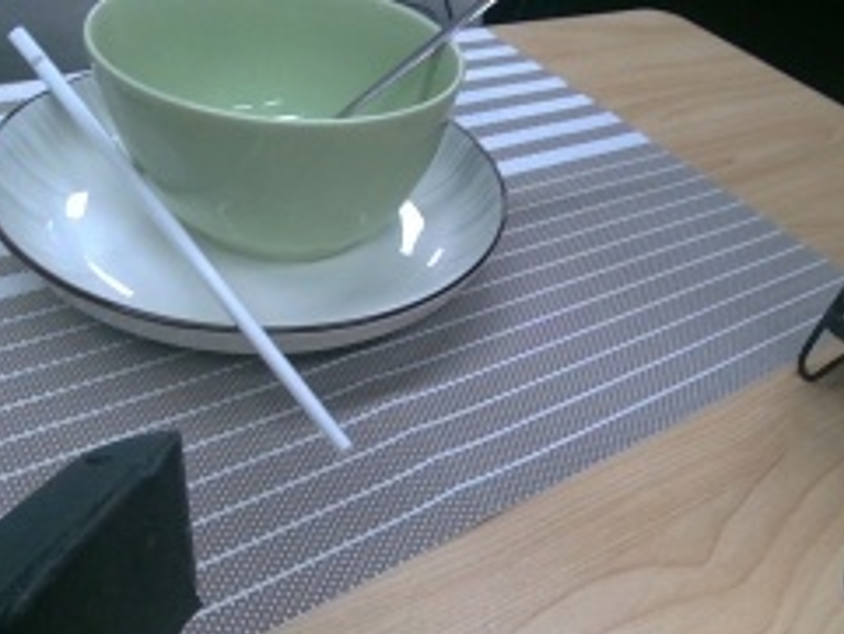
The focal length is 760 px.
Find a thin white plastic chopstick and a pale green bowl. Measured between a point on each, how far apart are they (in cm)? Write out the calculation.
Thin white plastic chopstick: pixel (173, 229), depth ≈ 22.9 cm
Pale green bowl: pixel (229, 75), depth ≈ 29.1 cm
Gap in the image plane ≈ 7.5 cm
Depth gap = 29.1 − 22.9 = 6.2 cm
Straight-line distance = √(gap in the image plane² + depth gap²) = √(7.5² + 6.2²) = 9.7 cm
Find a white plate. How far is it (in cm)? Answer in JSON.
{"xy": [64, 215], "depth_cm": 26.7}
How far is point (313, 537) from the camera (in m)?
0.208
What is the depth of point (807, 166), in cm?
41.0
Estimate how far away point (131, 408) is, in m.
0.228
